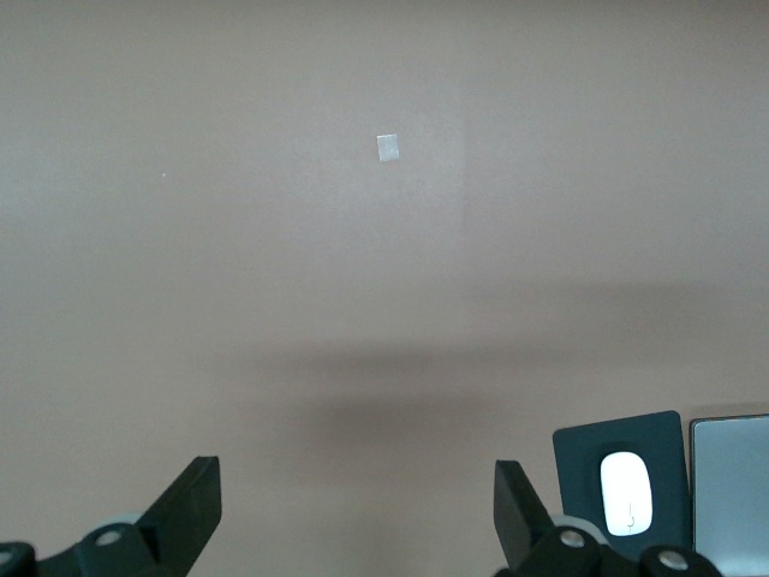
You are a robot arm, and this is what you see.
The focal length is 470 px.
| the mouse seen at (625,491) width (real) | 0.060 metres |
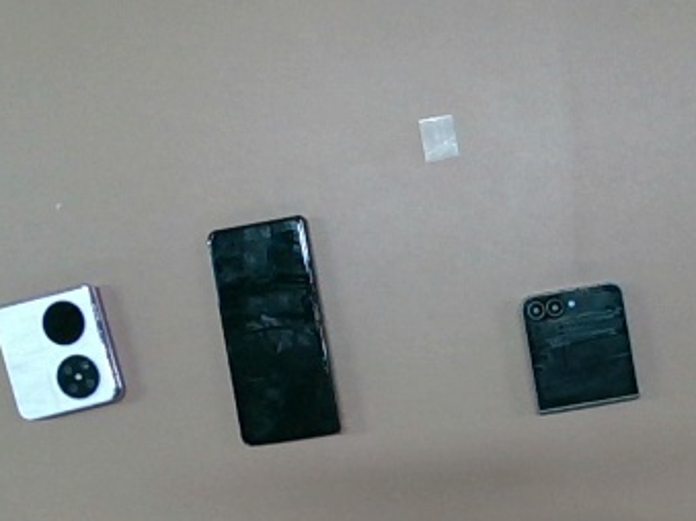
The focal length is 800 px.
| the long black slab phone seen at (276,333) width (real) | 0.073 metres |
